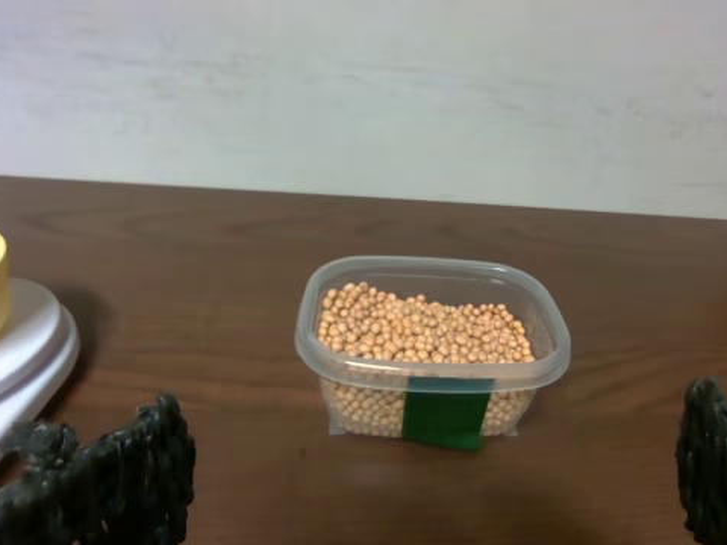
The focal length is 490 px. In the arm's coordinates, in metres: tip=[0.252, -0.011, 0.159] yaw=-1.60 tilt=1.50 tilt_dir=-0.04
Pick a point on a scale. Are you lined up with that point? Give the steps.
Scale: pixel (0, 385)
Going straight down, the gripper lands: below the image
Error right in the image: about -0.221 m
Error up in the image: about 0.137 m
Image right, in the arm's axes = (cos(yaw), sin(yaw)) = (cos(-1.60), sin(-1.60)) = (-0.029, -1.000)
Image up, in the arm's axes = (-sin(yaw), cos(yaw)) = (1.000, -0.029)
Move = error right * image right + error up * image up = -0.221 * (-0.029, -1.000) + 0.137 * (1.000, -0.029) = (0.143, 0.217) m
Target = tip + move = (0.252, -0.011) + (0.143, 0.217) = (0.395, 0.206) m
Distance to move = sqrt(0.143^2 + 0.217^2) = 0.260 m
Lined up (within 0.02 m)? 0.260 >= 0.02, so no
